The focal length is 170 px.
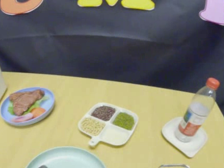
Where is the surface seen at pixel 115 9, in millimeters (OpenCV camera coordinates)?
(14, -385, 677)

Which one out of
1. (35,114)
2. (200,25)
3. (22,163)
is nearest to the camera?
(22,163)

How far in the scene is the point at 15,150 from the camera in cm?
36.5

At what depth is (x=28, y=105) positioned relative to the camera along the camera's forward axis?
508mm

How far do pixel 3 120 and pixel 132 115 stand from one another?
0.44 m

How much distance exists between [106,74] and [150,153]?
0.52m

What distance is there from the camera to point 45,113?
0.48 metres

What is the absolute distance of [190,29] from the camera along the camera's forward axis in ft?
2.22

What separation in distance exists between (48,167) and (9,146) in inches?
5.83

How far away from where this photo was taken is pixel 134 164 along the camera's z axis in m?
0.36

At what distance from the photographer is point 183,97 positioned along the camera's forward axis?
0.66 metres

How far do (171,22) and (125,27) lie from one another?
205 mm

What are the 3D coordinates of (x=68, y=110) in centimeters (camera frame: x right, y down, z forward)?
(-14.6, 10.1, 54.4)

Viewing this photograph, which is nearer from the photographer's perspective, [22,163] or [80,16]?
[22,163]

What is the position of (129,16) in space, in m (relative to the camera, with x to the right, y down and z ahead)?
(0.077, -0.350, 0.687)

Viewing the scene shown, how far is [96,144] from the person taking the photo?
0.42 meters

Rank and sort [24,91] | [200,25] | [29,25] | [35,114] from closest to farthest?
[35,114] < [24,91] < [200,25] < [29,25]

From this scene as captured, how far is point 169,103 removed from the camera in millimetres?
614

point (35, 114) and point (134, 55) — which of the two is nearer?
point (35, 114)

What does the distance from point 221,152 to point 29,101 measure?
0.66 metres

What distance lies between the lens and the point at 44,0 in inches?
25.69

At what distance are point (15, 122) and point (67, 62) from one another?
46.4 cm

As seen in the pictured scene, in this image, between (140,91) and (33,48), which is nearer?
(140,91)
